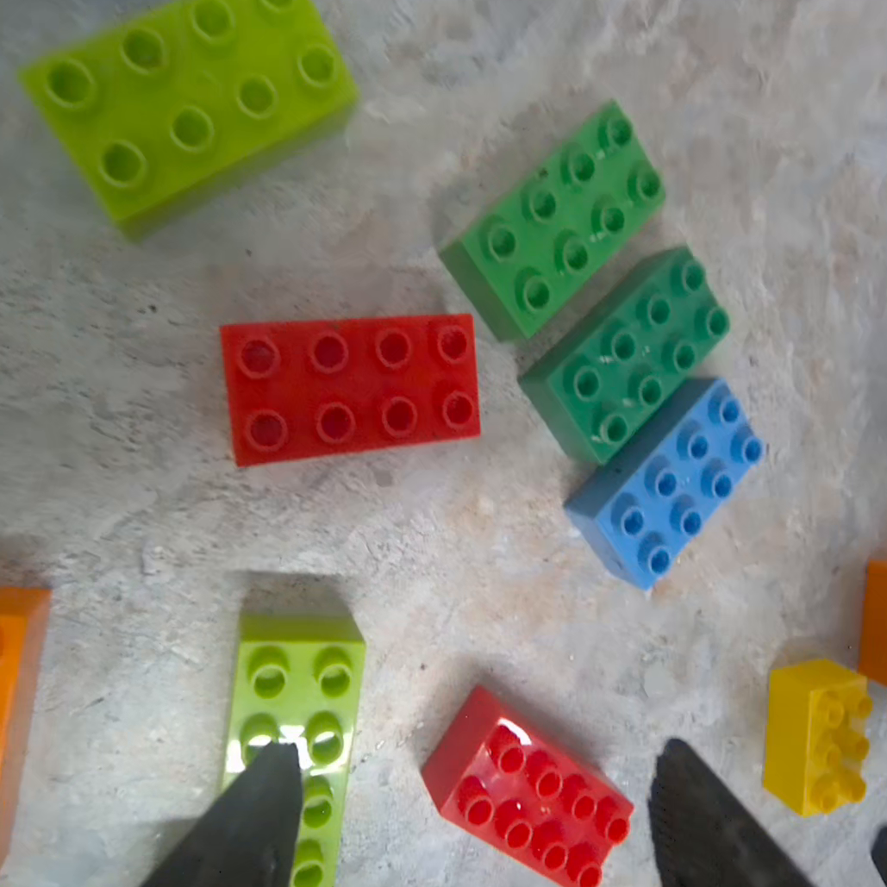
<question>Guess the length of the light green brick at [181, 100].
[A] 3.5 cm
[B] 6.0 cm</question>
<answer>[B] 6.0 cm</answer>
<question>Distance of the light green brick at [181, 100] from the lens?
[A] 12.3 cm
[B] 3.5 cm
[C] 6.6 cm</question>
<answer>[A] 12.3 cm</answer>
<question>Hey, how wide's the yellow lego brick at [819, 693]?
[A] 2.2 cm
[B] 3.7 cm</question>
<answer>[B] 3.7 cm</answer>
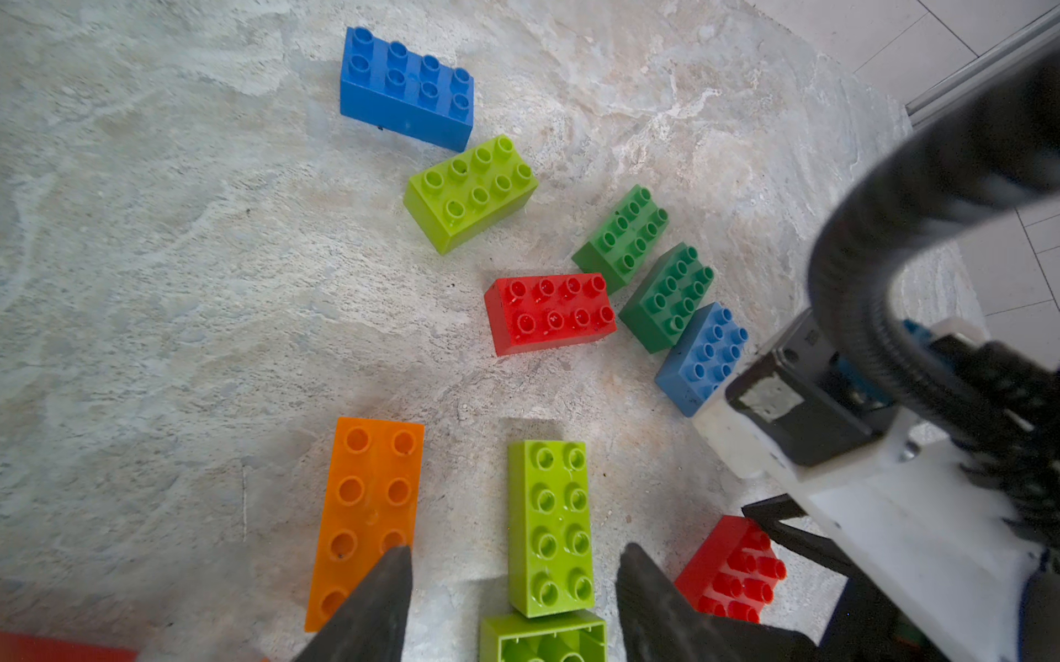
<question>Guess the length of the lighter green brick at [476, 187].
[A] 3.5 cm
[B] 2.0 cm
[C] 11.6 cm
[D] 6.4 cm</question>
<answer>[D] 6.4 cm</answer>
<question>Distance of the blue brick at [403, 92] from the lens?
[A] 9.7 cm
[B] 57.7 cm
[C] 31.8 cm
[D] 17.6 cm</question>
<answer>[D] 17.6 cm</answer>
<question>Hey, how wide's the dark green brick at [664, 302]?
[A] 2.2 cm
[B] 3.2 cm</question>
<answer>[B] 3.2 cm</answer>
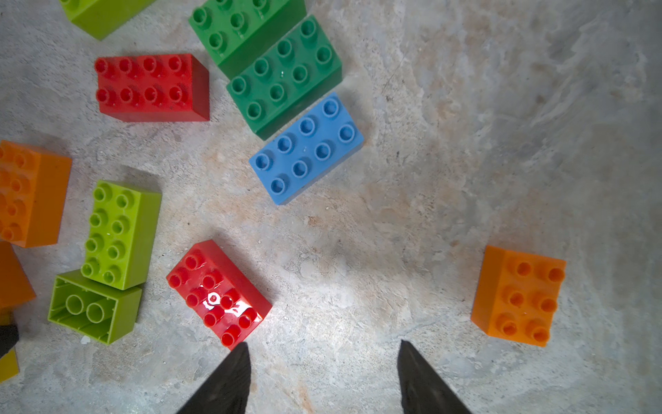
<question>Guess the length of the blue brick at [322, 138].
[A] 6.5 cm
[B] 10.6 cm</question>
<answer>[A] 6.5 cm</answer>
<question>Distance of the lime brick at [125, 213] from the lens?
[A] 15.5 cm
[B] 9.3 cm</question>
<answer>[A] 15.5 cm</answer>
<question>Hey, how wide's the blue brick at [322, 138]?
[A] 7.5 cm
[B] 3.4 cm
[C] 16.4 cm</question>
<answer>[B] 3.4 cm</answer>
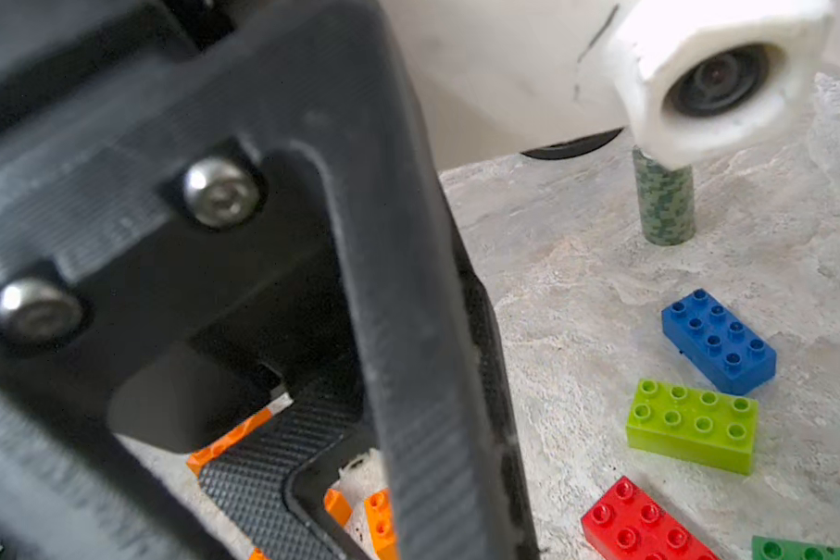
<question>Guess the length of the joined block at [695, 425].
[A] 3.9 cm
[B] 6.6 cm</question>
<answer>[B] 6.6 cm</answer>
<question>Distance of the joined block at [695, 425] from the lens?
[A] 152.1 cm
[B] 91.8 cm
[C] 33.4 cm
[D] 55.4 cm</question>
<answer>[C] 33.4 cm</answer>
